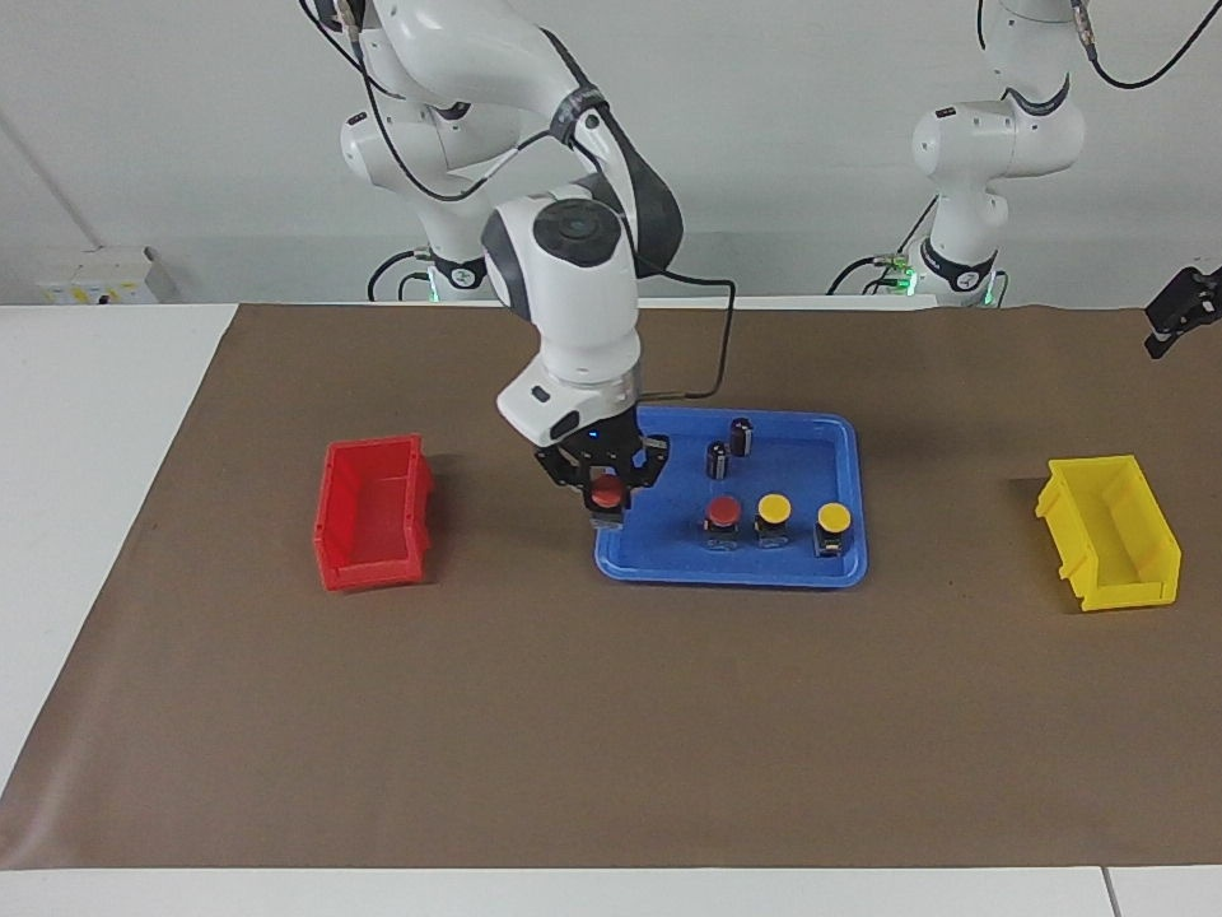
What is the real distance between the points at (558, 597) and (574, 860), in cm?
29.1
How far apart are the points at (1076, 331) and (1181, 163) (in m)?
0.89
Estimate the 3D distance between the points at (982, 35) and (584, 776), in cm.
106.6
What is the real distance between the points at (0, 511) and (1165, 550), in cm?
145.2
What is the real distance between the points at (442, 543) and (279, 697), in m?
0.24
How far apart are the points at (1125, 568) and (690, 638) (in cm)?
55.1
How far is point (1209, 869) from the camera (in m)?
0.79
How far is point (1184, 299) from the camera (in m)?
0.68
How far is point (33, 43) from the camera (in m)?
1.47
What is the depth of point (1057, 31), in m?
0.98
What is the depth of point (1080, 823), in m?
0.81
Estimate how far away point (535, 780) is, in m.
0.83
